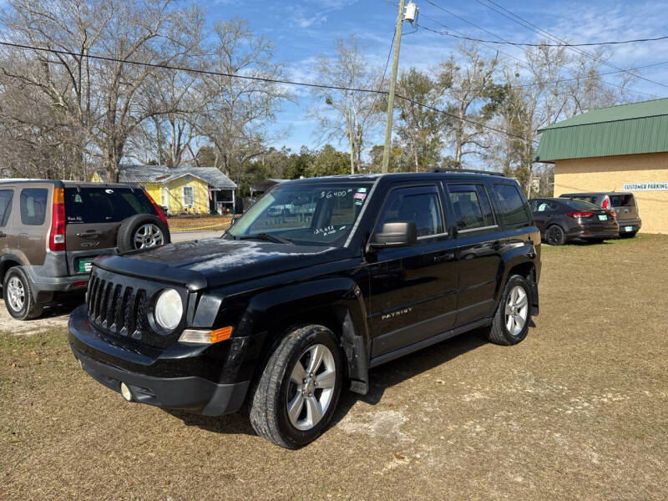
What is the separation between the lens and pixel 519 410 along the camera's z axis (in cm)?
379

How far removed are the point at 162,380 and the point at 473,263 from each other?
302 cm

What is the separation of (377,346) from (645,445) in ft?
6.29

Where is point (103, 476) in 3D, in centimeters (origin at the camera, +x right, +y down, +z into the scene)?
(-140, 137, 292)

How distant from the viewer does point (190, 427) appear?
11.6 ft

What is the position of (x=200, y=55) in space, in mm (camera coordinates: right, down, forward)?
(-8234, -12054, 29844)

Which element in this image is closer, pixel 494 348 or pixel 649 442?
pixel 649 442

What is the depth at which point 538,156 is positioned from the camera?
24.1 m

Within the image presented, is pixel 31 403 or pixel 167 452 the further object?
pixel 31 403

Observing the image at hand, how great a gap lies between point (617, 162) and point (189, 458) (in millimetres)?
23398

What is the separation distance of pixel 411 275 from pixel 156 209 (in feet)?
15.5

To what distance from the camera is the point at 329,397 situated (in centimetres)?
341

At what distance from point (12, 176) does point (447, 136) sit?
3752cm

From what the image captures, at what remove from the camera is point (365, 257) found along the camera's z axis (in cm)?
362

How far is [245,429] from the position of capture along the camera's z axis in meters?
3.53

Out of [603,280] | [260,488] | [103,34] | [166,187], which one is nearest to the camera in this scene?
[260,488]

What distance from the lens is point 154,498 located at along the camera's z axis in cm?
273

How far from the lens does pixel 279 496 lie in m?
2.74

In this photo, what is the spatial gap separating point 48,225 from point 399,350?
14.9ft

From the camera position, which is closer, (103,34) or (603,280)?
(603,280)

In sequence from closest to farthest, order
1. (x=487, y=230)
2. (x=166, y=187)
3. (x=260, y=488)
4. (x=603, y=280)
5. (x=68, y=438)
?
(x=260, y=488) < (x=68, y=438) < (x=487, y=230) < (x=603, y=280) < (x=166, y=187)

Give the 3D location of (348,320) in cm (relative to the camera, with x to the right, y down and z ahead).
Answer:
(10, 50, 345)

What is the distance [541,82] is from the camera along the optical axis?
44.0 m
